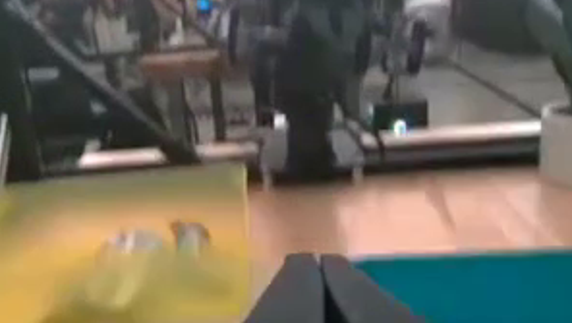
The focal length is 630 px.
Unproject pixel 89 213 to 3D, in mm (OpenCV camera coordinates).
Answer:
(-205, 55, 644)

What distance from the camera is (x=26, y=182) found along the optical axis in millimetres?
766

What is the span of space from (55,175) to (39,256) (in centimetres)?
36.1

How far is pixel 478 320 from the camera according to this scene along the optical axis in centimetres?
40.2

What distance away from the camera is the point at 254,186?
30.07 inches

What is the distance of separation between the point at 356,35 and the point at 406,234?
0.631 feet

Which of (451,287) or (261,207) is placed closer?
(451,287)

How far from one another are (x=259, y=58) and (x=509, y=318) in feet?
1.104

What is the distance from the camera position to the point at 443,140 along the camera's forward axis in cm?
83.3

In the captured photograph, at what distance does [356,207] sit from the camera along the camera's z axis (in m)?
0.669

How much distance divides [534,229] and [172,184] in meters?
0.355

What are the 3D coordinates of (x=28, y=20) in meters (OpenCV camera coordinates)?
(-0.309, -0.169, 0.741)

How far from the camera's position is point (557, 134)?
0.677m

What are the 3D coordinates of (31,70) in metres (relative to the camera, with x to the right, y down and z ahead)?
(-0.314, -0.112, 0.761)

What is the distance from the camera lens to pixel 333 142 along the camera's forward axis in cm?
76.0

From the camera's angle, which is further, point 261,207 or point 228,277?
point 261,207

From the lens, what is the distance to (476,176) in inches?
28.91

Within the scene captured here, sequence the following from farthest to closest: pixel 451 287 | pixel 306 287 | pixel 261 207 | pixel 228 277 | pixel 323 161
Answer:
pixel 323 161 > pixel 261 207 > pixel 228 277 > pixel 451 287 > pixel 306 287

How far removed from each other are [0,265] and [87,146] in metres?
0.365

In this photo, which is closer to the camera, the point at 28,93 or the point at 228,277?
the point at 228,277

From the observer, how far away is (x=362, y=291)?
8.7cm

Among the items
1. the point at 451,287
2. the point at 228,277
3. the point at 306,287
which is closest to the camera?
the point at 306,287
